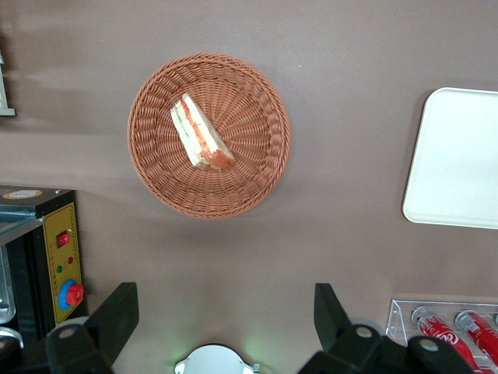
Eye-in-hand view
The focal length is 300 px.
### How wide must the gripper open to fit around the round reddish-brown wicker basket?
0.291 m

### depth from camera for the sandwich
0.490 m

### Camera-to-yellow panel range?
0.568 m

